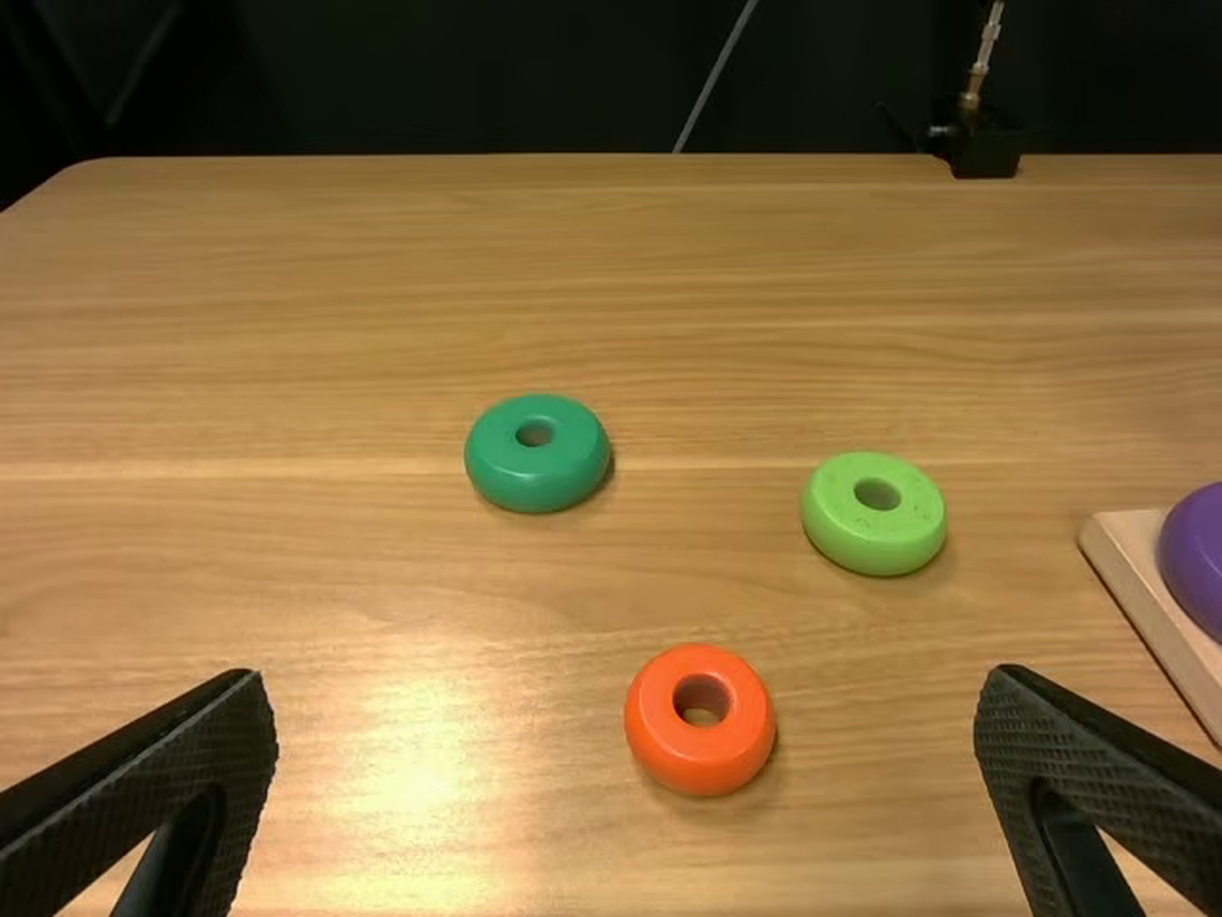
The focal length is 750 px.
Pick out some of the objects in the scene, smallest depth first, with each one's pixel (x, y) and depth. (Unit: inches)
orange ring: [720, 759]; 7.9 in
wooden board: [1119, 547]; 10.1 in
teal green ring: [881, 514]; 10.5 in
teal green ring: [533, 453]; 11.4 in
black metal device: [969, 132]; 20.8 in

